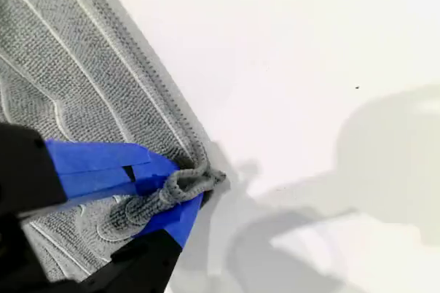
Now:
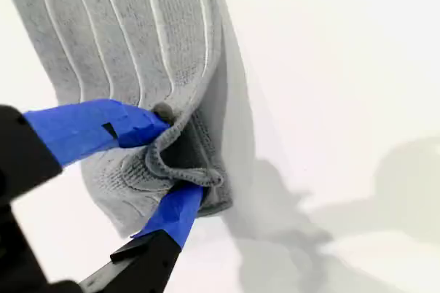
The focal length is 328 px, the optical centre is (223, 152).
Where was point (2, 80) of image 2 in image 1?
out of view
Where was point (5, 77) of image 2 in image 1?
out of view
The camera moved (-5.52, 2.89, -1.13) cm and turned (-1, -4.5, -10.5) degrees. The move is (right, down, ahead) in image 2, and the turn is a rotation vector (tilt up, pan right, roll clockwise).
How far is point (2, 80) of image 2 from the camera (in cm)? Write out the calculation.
Same point in image 1: out of view, so can't triangulate
Depth by eye ≈ 27.9 cm
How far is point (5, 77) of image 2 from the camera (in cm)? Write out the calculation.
Same point in image 1: out of view, so can't triangulate
Depth by eye ≈ 27.5 cm
